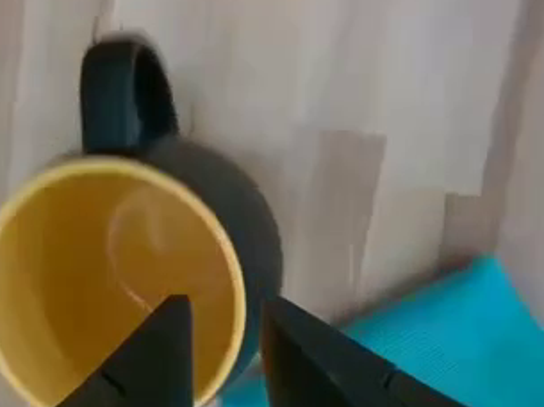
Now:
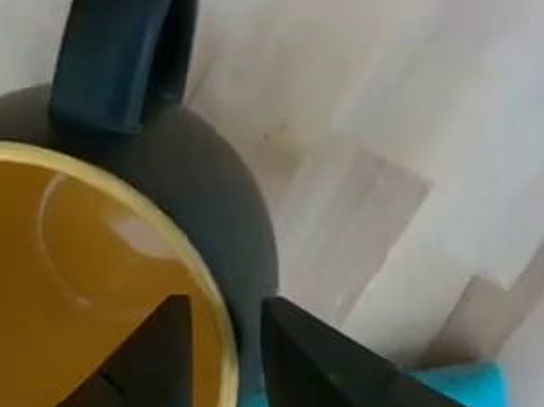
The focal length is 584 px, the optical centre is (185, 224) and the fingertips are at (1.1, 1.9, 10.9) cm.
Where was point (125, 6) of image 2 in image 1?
[110, 85]
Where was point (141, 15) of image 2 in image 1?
[120, 86]
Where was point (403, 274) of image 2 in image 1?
[392, 210]
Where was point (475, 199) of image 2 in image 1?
[422, 137]
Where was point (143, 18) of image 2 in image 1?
[122, 88]
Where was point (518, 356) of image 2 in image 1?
[510, 246]
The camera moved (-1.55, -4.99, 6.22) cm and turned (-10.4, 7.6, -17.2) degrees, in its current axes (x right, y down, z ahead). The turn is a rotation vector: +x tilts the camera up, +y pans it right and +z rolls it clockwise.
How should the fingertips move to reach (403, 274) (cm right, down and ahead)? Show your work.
In image 1: (392, 210)
Lens distortion: small
Corrected for the turn = (392, 210) rotated by (10.4, -7.6, 17.2) degrees = (322, 156)
Parallax in y = 156 - 274 = -118 px
Pixels from centre = 156 - 224 = -68 px
Depth = (focal length × move down - pixels from centre × move ahead) / parallax = (584 × (-4.99) - (-68) × 6.22) / (-118) = (-2914.16 - (-422.96)) / (-118) = -2491.2 / (-118) = 21.1 cm
Right of the camera = (x - centre x) × depth / focal length = (403 - 185) × 21.1 / 584 = 7.9 cm
Down from the camera = (y - centre y) × depth / focal length = (274 - 224) × 21.1 / 584 = 1.8 cm
Offset = (right, down, depth) - fingertips = (7.9, 1.8, 21.1) - (1.1, 1.9, 10.9) = (6.8, -0.1, 10.2) cm
If I closed now, would that point be between the fingertips? no
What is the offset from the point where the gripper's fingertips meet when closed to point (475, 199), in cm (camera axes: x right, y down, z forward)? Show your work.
In image 1: (422, 137)
Lens distortion: small
Corrected for the turn = (422, 137) rotated by (10.4, -7.6, 17.2) degrees = (373, 96)
Parallax in y = 96 - 199 = -103 px
Pixels from centre = 96 - 224 = -128 px
Depth = (focal length × move down - pixels from centre × move ahead) / parallax = (584 × (-4.99) - (-128) × 6.22) / (-103) = (-2914.16 - (-796.16)) / (-103) = -2118 / (-103) = 20.6 cm
Right of the camera = (x - centre x) × depth / focal length = (475 - 185) × 20.6 / 584 = 10.2 cm
Down from the camera = (y - centre y) × depth / focal length = (199 - 224) × 20.6 / 584 = -0.9 cm
Offset = (right, down, depth) - fingertips = (10.2, -0.9, 20.6) - (1.1, 1.9, 10.9) = (9.1, -2.8, 9.7) cm
If I closed now, would that point be between the fingertips? no
